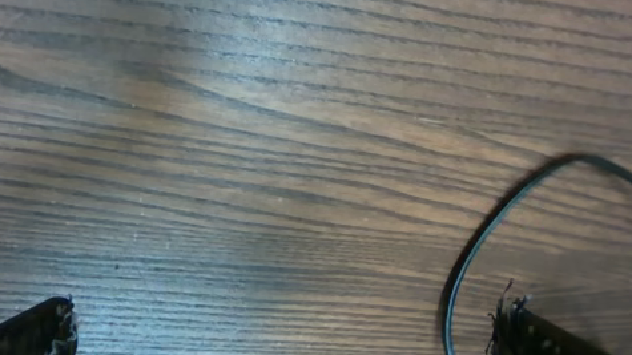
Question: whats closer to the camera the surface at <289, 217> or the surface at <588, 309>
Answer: the surface at <289, 217>

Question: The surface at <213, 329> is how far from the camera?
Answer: 18.4 centimeters

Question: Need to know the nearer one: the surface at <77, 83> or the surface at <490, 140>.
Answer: the surface at <77, 83>

